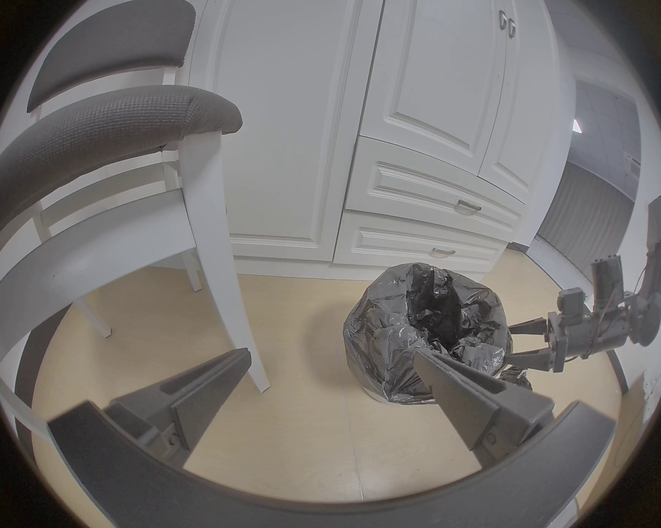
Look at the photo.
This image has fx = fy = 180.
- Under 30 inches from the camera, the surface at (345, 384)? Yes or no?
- Yes.
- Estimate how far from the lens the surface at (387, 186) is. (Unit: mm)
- Approx. 423 millimetres.
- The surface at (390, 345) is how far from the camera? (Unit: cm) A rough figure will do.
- Approx. 19 centimetres.
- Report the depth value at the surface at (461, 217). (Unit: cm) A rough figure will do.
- Approx. 49 centimetres.
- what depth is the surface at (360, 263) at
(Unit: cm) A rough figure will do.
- Approx. 59 centimetres.
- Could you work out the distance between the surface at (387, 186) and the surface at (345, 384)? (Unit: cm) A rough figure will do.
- Approx. 49 centimetres.
